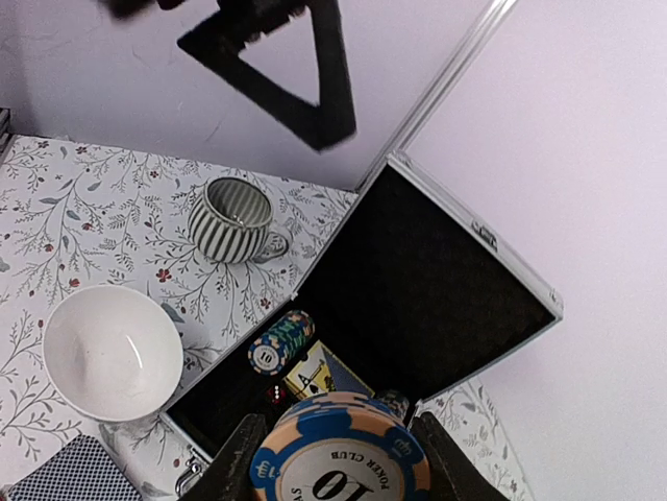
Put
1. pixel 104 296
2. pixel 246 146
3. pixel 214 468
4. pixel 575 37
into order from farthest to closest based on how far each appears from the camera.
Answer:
1. pixel 246 146
2. pixel 575 37
3. pixel 104 296
4. pixel 214 468

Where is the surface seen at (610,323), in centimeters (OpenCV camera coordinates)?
(36.3, 9.8, 36.5)

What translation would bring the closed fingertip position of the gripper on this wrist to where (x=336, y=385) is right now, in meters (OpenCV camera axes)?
(-0.001, 0.091, 0.263)

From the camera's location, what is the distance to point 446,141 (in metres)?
0.629

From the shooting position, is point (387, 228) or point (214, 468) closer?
point (214, 468)

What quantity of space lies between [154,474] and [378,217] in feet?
0.987

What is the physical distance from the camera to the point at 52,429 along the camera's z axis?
20.4cm

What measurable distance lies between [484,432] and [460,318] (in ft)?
0.866

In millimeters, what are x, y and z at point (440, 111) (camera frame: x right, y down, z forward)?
(207, -271, 644)

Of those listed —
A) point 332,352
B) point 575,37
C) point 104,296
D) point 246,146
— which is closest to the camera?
point 104,296

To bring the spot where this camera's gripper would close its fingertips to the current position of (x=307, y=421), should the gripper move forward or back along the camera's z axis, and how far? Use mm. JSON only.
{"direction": "back", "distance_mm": 29}

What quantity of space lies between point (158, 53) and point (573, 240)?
2.164 feet

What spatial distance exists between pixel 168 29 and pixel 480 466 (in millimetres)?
759

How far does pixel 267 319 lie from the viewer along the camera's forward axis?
0.367 m

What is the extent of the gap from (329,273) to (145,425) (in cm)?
24.1

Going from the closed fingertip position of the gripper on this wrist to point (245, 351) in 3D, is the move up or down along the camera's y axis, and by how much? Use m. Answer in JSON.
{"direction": "down", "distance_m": 0.050}

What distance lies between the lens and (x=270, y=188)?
58.4 cm

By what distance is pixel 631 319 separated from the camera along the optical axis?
1.119 feet

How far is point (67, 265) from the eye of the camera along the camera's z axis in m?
0.306

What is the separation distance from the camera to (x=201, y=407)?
27.5 cm

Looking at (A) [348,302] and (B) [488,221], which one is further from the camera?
(B) [488,221]

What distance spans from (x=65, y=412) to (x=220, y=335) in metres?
0.182

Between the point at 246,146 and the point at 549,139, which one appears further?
the point at 246,146

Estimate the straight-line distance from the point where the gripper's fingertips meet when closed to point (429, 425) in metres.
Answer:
0.027

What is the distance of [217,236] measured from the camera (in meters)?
0.380

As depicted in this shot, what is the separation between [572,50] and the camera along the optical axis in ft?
1.368

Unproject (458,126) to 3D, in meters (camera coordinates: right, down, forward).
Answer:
(0.228, -0.226, 0.607)
